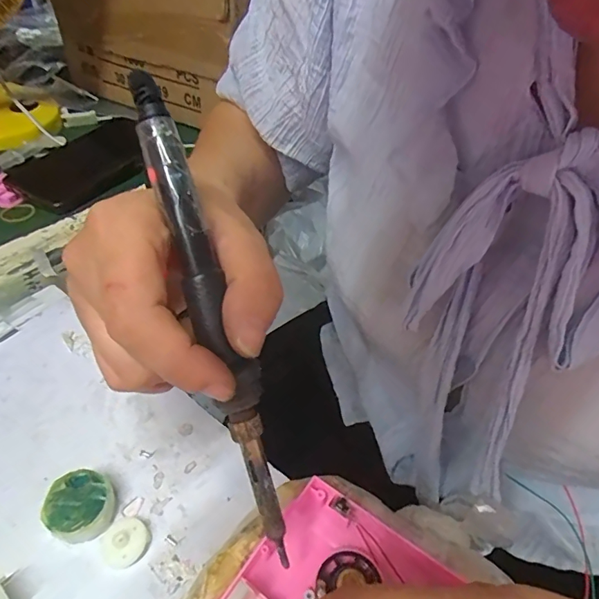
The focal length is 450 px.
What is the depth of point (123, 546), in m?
0.230
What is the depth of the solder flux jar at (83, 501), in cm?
24.0
